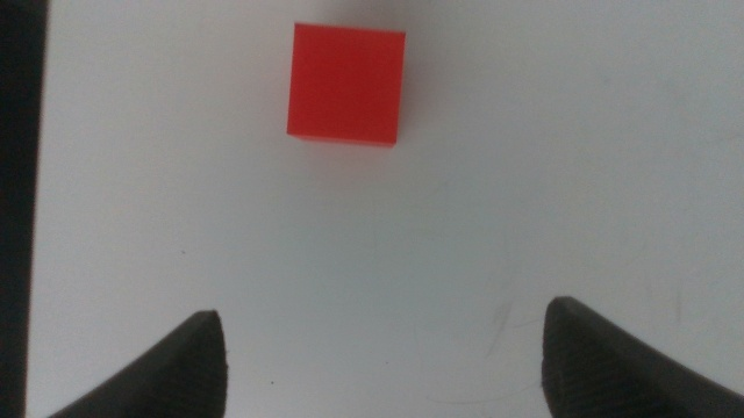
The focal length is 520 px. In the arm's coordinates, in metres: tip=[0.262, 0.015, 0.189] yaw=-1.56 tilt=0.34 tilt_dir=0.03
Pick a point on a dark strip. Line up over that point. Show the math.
Dark strip: pixel (18, 209)
Going straight down, the gripper lands at: (386, 249)
Gap right in the picture ≈ -0.197 m
Gap up in the picture ≈ 0.032 m
Picture right, in the arm's axes = (cos(yaw), sin(yaw)) = (cos(-1.56), sin(-1.56)) = (0.011, -1.000)
Picture up, in the arm's axes = (-sin(yaw), cos(yaw)) = (1.000, 0.011)
Move = gap right · picture right + gap up · picture up = -0.197 · (0.011, -1.000) + 0.032 · (1.000, 0.011) = (0.030, 0.197) m
Goal = tip + move = (0.262, 0.015) + (0.030, 0.197) = (0.292, 0.212) m
Length of the move = √(0.030² + 0.197²) = 0.199 m
Lined up before moving (within 0.02 m)? 0.199 ≥ 0.02, so no
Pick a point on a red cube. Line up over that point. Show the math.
Red cube: pixel (347, 80)
Going straight down, the gripper lands at: (386, 249)
Gap right in the picture ≈ -0.013 m
Gap up in the picture ≈ 0.081 m
Picture right, in the arm's axes = (cos(yaw), sin(yaw)) = (cos(-1.56), sin(-1.56)) = (0.011, -1.000)
Picture up, in the arm's axes = (-sin(yaw), cos(yaw)) = (1.000, 0.011)
Move = gap right · picture right + gap up · picture up = -0.013 · (0.011, -1.000) + 0.081 · (1.000, 0.011) = (0.081, 0.014) m
Goal = tip + move = (0.262, 0.015) + (0.081, 0.014) = (0.343, 0.029) m
Length of the move = √(0.081² + 0.014²) = 0.082 m
Lined up before moving (within 0.02 m)? 0.082 ≥ 0.02, so no
